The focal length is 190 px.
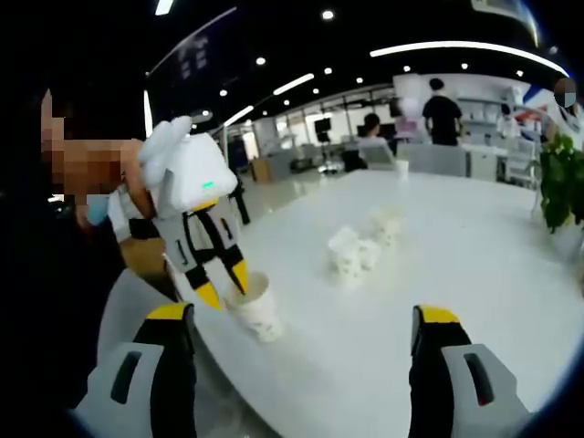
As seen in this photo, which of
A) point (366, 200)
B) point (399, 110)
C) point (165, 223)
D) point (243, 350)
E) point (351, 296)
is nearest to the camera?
point (165, 223)

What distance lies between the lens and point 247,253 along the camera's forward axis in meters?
0.563

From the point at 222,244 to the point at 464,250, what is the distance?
511 millimetres

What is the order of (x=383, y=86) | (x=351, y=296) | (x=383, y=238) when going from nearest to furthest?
(x=351, y=296), (x=383, y=238), (x=383, y=86)

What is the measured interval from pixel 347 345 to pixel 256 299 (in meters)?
0.152

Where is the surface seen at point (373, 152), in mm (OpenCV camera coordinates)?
(993, -913, 2371)

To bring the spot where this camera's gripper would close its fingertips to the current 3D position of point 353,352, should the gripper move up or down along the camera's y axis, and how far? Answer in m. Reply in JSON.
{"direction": "down", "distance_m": 0.136}

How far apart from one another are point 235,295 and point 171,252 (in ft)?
0.382

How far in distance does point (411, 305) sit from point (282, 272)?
0.963 feet

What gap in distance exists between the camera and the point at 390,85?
460.6 cm

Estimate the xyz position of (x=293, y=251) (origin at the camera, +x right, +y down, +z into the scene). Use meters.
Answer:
(-0.018, 0.084, 0.524)

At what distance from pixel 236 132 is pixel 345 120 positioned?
3944 millimetres

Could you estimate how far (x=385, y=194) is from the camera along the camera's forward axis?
78.2 centimetres

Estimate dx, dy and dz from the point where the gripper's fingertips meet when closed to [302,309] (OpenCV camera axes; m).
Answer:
(-0.007, 0.108, 0.201)

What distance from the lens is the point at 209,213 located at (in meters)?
0.210

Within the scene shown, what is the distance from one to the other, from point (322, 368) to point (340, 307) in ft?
0.403

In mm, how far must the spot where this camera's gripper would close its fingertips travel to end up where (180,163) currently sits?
149

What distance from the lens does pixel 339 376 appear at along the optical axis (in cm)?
19.4

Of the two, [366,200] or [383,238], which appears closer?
[383,238]

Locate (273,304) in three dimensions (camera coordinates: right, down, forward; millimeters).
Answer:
(-39, 122, 262)

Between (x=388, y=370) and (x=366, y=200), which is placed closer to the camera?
(x=388, y=370)

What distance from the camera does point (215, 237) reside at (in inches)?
8.88

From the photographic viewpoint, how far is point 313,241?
1.810ft

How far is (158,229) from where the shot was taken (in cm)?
17.2

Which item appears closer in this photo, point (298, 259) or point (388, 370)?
point (388, 370)

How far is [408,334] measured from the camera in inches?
8.83

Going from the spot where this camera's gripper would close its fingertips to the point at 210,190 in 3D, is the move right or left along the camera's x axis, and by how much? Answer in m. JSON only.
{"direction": "left", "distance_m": 0.088}
